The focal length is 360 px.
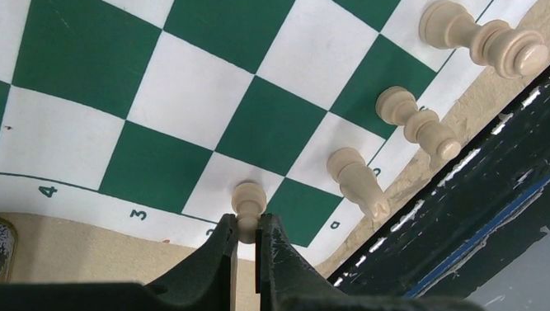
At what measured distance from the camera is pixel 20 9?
107mm

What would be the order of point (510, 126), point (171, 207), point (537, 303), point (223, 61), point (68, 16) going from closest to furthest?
point (68, 16) → point (223, 61) → point (171, 207) → point (510, 126) → point (537, 303)

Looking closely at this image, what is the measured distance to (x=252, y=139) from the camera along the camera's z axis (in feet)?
0.50

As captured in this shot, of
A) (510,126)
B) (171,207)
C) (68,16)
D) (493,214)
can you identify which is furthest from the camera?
(493,214)

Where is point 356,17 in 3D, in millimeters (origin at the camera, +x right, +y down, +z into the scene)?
(31, -52, 134)

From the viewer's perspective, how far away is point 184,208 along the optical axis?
163 mm

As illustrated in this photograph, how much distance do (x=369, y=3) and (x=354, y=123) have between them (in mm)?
50

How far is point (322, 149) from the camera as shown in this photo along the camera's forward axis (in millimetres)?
164

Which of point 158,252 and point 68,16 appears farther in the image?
point 158,252

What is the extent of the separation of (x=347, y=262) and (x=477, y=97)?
11.9 cm

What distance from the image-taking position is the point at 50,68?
118mm

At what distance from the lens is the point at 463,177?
196 millimetres

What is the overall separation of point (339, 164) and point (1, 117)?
0.13 m

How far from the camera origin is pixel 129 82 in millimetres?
127

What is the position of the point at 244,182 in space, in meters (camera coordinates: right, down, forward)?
(-0.014, 0.013, 0.163)

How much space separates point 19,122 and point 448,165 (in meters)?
0.20

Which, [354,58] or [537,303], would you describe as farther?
[537,303]

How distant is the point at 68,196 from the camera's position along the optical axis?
0.476 ft

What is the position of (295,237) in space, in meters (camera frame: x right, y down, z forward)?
(0.011, 0.044, 0.191)

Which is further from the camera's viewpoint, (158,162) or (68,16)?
(158,162)

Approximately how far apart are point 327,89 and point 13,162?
124mm

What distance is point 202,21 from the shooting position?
4.79 inches

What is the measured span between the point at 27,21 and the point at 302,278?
0.366ft
